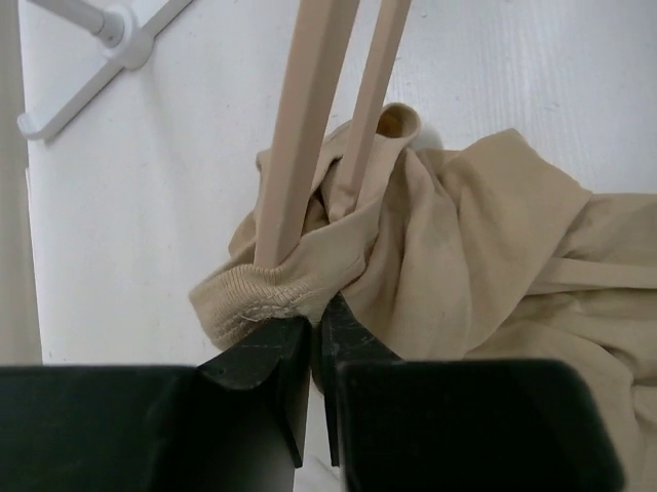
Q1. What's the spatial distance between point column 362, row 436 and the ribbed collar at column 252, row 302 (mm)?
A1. Straight-line distance, point column 362, row 436 to the ribbed collar at column 252, row 302: 86 millimetres.

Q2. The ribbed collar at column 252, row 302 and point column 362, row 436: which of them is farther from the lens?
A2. From the camera's viewpoint, the farther of the ribbed collar at column 252, row 302 and point column 362, row 436 is the ribbed collar at column 252, row 302.

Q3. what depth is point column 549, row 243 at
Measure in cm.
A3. Measured from the camera, point column 549, row 243 is 23 centimetres away.

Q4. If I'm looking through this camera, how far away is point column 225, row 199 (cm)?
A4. From the viewpoint of this photo, point column 225, row 199 is 39 centimetres away.

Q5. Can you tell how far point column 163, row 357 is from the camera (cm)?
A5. Along the camera's viewing axis, point column 163, row 357 is 42 centimetres out.

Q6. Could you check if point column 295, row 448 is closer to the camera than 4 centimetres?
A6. No.

